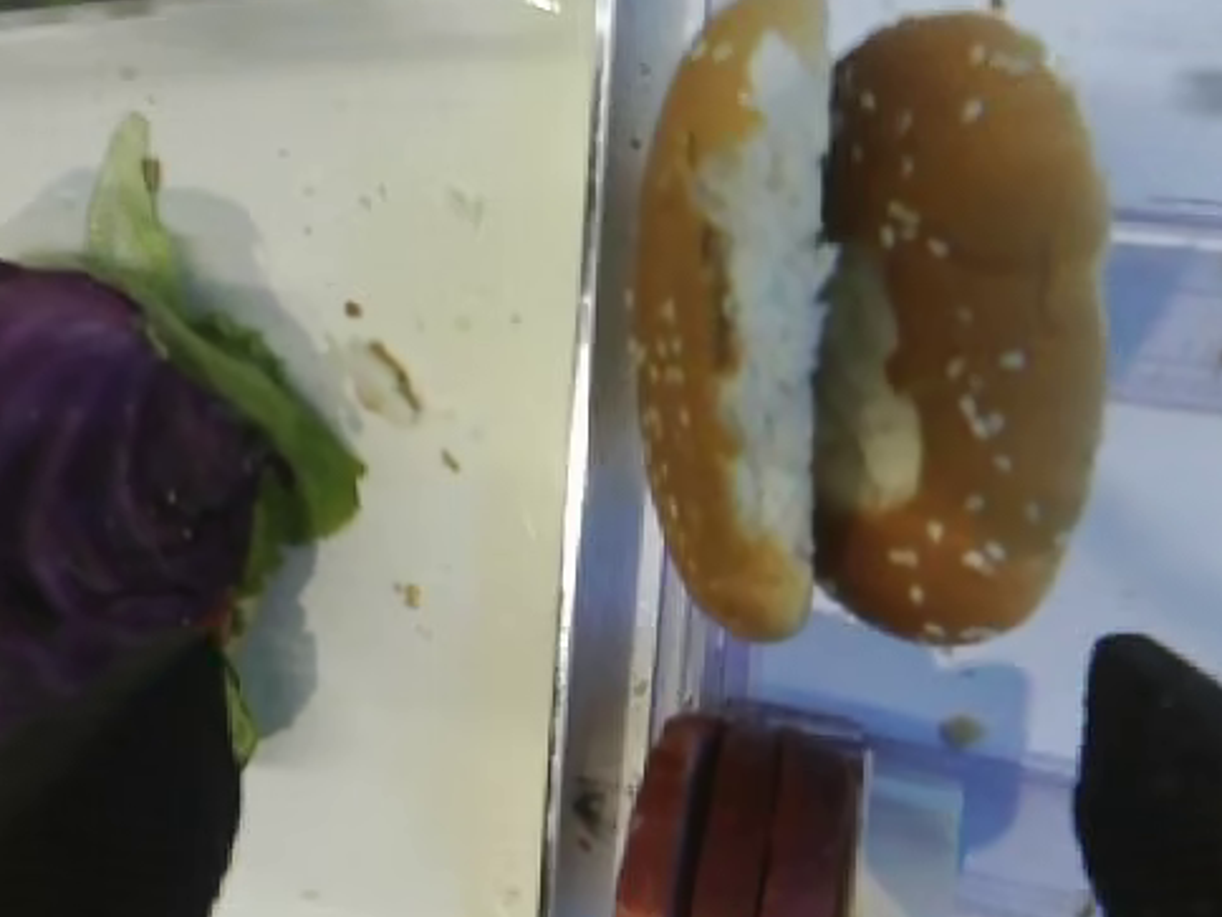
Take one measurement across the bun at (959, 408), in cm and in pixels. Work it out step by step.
True span ≈ 8.3 cm
Edge pixels: (953, 643), (971, 14)
Span in pixels = √((971 − 953)² + (643 − 14)²) = 629 px
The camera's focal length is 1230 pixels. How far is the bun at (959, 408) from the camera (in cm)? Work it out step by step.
Depth = focal length × true span ÷ span in pixels = 1230 × 8.3 ÷ 629 = 16.2 cm
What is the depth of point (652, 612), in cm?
25.8
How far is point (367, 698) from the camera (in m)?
0.278
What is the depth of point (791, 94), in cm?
14.4
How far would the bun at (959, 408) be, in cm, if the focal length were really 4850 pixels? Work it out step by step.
Depth = focal length × true span ÷ span in pixels = 4850 × 8.3 ÷ 629 = 64.0 cm
